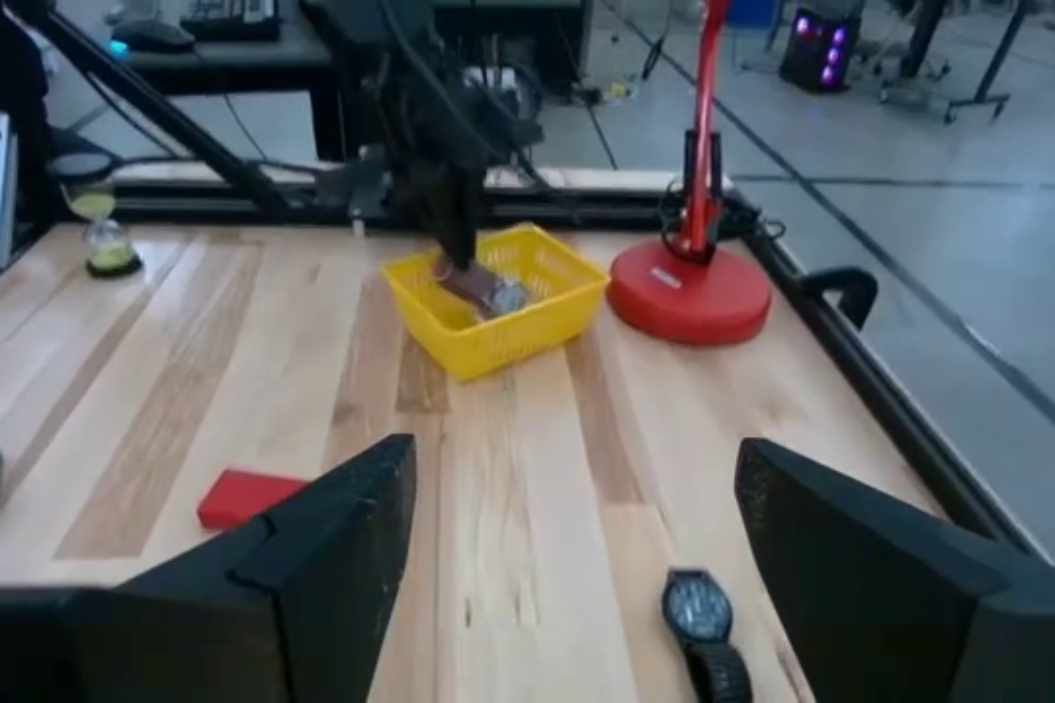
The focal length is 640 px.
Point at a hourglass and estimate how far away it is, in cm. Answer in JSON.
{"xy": [81, 168], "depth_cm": 53.4}
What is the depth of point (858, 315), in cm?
60.0
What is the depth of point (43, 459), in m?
0.400
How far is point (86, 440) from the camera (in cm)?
41.6
